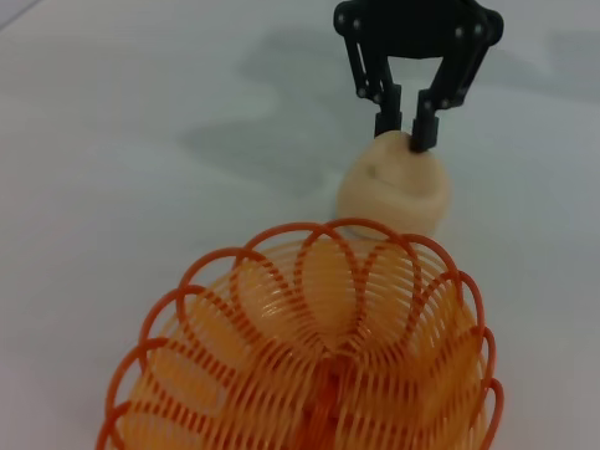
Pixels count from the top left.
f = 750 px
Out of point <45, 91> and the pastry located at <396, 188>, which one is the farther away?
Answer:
point <45, 91>
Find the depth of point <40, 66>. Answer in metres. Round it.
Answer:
0.60 m
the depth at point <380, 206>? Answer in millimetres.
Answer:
408 mm
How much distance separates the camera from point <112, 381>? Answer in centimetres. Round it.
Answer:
35 cm
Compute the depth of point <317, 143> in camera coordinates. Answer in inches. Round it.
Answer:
20 in
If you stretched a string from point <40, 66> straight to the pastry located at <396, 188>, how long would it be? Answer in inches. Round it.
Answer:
13 in
